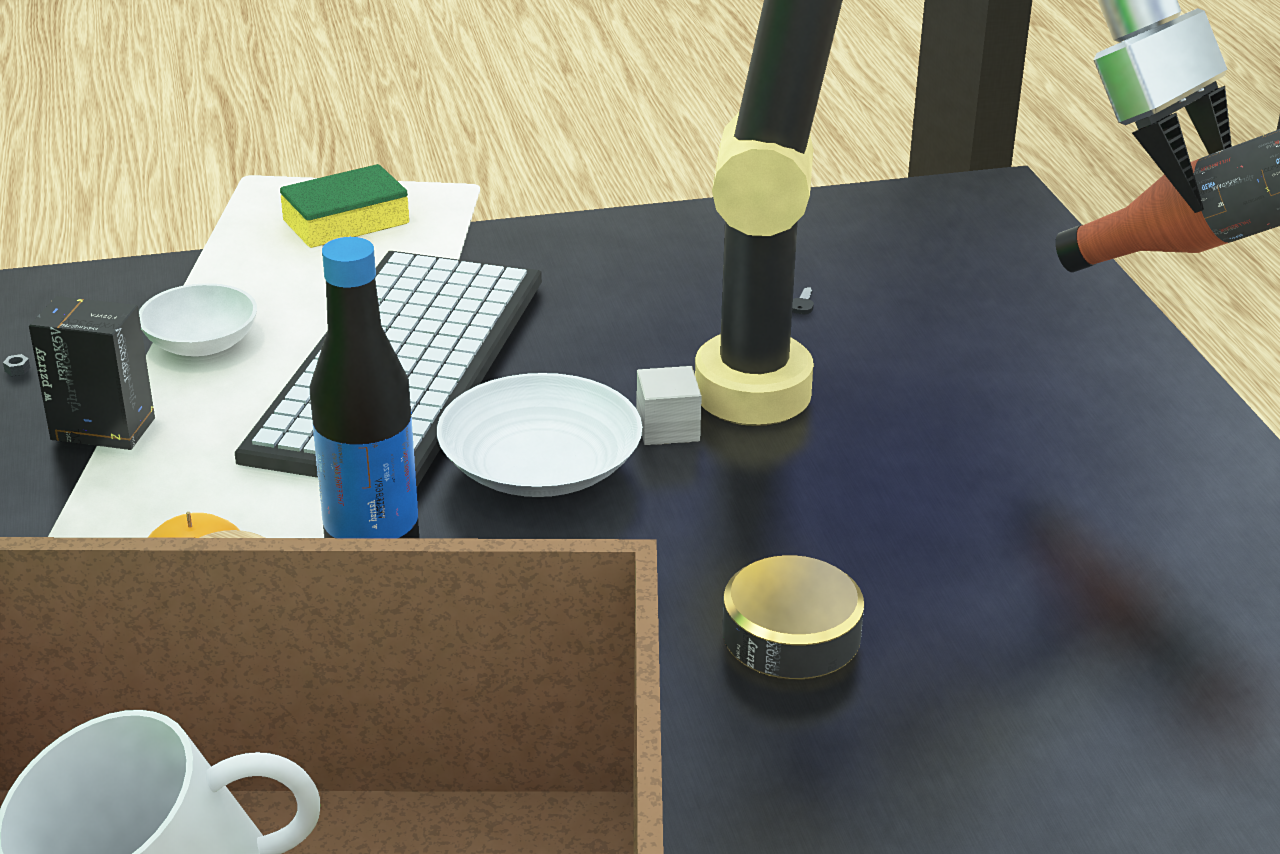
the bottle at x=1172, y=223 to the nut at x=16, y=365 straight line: 3 ft
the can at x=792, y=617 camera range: 4 ft
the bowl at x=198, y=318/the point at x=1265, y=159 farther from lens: The bowl at x=198, y=318
